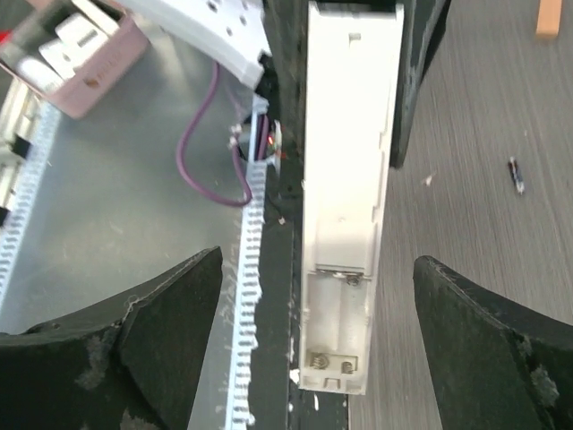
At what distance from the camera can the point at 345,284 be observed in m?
0.144

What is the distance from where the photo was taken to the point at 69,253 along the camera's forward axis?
553mm

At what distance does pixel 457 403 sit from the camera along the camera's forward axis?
9.5 centimetres

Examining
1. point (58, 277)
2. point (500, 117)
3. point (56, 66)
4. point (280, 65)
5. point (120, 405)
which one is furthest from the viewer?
point (56, 66)

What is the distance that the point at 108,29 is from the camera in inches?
25.50

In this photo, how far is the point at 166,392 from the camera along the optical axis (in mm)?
103

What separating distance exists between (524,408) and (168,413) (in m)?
0.085

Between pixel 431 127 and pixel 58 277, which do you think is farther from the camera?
pixel 58 277

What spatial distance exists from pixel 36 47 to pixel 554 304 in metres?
0.857

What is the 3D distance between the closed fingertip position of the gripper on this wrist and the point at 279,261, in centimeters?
30.9

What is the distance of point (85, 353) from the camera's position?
6.8 centimetres

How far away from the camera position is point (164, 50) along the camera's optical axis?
65.5cm

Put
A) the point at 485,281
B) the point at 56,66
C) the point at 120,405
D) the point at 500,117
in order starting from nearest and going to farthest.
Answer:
the point at 120,405 → the point at 485,281 → the point at 500,117 → the point at 56,66

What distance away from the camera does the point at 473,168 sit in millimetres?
430

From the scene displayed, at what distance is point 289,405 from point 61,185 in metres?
0.463

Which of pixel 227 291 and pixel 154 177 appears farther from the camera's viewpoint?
pixel 154 177

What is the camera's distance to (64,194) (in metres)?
0.597

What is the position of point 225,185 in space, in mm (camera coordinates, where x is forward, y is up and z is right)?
(520, 38, -79)

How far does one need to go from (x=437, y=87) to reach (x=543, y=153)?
0.503ft

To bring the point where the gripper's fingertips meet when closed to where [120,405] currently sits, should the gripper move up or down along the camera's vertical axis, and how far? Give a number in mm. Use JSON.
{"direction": "down", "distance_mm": 20}

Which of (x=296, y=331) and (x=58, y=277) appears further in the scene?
(x=58, y=277)

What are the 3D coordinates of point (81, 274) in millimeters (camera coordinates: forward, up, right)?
(534, -78, -267)

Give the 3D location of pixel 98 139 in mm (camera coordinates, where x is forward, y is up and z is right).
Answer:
(621, 116, -286)

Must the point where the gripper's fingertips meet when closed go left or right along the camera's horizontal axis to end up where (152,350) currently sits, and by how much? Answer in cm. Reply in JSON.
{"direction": "left", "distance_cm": 4.3}

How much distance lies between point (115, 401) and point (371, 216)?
3.58 inches

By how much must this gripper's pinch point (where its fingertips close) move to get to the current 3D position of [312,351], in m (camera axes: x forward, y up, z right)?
(0.008, -0.038, -0.001)

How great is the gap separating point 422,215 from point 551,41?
288 mm
